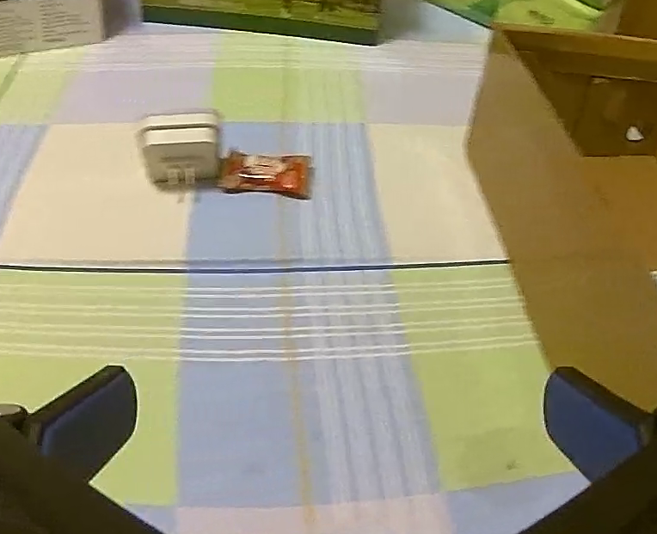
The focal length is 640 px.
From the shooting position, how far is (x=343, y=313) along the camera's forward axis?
1.393 ft

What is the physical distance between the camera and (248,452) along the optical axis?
1.142ft

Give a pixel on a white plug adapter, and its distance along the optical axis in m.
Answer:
(181, 149), 0.455 m

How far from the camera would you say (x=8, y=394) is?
35.3 cm

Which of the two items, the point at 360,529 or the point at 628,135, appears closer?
the point at 360,529

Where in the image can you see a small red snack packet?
[269, 172]

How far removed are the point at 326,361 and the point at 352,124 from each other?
0.834 ft

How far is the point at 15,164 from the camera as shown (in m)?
0.490

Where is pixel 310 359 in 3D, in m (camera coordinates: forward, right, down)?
(0.398, -0.011, 0.057)

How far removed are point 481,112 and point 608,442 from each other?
437 millimetres

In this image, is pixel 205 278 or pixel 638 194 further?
pixel 638 194

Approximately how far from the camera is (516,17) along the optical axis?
69.6cm

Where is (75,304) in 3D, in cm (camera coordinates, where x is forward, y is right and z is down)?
(40.5, -16.8, 2.7)

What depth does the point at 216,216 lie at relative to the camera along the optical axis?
47.5 cm

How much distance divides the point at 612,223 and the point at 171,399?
0.266m

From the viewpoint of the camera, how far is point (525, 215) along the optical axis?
16.98 inches

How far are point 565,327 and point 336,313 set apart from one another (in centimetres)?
14.8

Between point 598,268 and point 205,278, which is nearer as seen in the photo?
point 598,268

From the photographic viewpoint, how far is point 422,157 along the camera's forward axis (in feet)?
1.788
